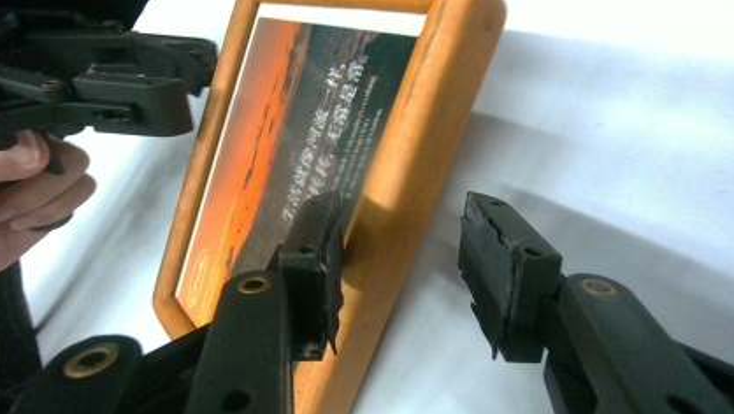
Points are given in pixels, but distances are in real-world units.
distance from pixel <35, 88> to pixel <185, 237> is roughly 80 millimetres
Pixel <376, 171> has a depth from the camera of 106 millimetres.
The straight-line distance between pixel <445, 118> and pixel <410, 202> is 24 millimetres.
From the viewpoint of this photo, pixel <35, 88> is 139 millimetres away.
By my estimate, pixel <185, 237> is 180 millimetres from the camera.
The depth of pixel <445, 118> exceeds that of pixel <520, 300> by 29 millimetres.
